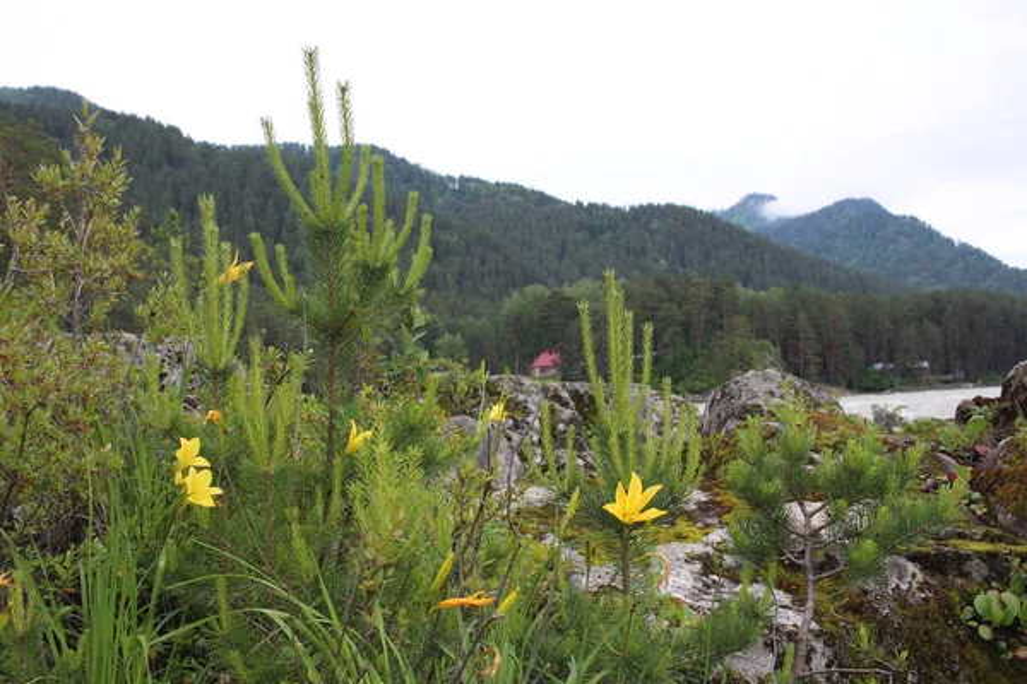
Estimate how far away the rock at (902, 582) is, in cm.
302.5
